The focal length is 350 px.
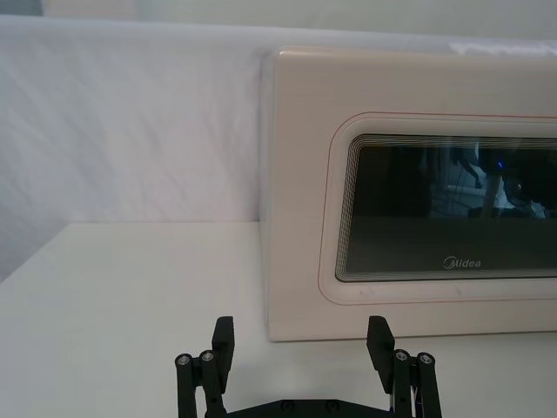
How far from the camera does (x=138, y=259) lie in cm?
45.9

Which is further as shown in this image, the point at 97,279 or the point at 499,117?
the point at 97,279

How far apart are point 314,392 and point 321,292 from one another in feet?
0.266

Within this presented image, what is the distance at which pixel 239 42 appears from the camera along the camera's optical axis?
46.9 cm

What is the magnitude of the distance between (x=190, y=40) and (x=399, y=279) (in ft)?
1.315

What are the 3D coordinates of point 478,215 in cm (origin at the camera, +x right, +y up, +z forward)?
(15.8, -0.5, 27.5)

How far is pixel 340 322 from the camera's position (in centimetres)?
30.0

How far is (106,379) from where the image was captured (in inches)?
11.54

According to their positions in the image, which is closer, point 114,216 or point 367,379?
point 367,379

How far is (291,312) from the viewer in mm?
291

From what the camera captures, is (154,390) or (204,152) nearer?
(154,390)

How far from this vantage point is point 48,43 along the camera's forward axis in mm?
447

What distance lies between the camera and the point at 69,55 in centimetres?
45.4

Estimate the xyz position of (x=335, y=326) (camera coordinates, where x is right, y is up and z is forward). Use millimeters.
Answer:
(47, -103, 302)

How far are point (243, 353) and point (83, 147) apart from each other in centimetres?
38.8

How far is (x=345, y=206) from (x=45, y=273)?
0.381 metres

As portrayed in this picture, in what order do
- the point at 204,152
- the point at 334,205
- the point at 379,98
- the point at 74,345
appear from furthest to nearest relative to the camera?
the point at 204,152 → the point at 74,345 → the point at 334,205 → the point at 379,98

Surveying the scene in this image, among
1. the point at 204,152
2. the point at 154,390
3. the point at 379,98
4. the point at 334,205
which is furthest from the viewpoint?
the point at 204,152

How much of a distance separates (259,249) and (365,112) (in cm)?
31.3

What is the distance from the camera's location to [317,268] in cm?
27.3

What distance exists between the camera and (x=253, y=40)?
0.471 meters

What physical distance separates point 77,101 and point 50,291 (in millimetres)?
261

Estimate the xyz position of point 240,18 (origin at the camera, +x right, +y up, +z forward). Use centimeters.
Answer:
(-6.7, 30.9, 55.6)
